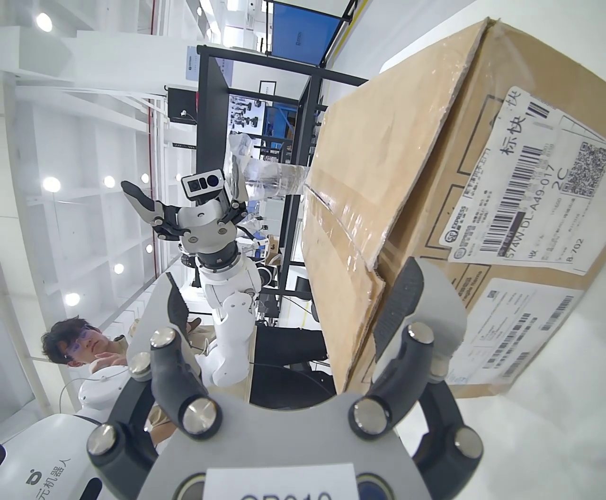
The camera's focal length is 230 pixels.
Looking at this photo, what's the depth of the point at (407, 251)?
4.8 inches

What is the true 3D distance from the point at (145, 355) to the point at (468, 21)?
18.5 inches

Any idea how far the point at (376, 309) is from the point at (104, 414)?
22.0 inches

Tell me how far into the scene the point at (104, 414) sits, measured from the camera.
16.0 inches

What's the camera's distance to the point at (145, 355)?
3.0 inches

